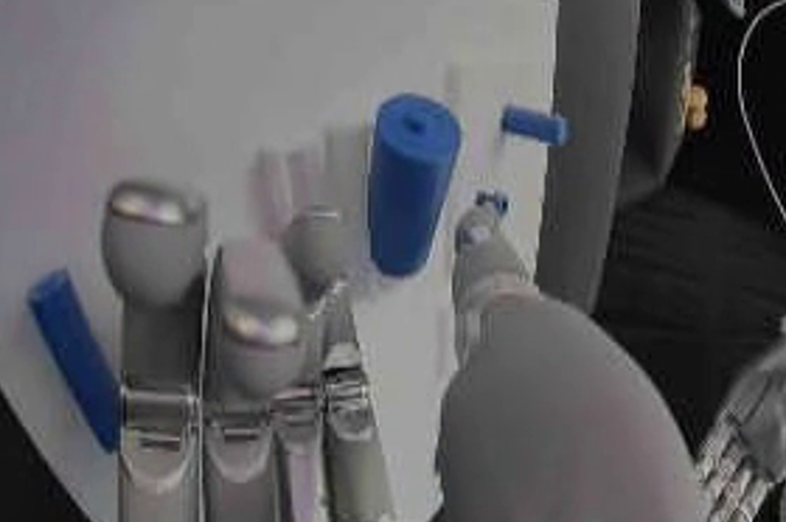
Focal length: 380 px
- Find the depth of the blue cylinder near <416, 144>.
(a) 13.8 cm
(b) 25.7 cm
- (a) 13.8 cm
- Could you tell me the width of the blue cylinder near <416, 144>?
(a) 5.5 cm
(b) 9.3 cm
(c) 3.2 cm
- (c) 3.2 cm
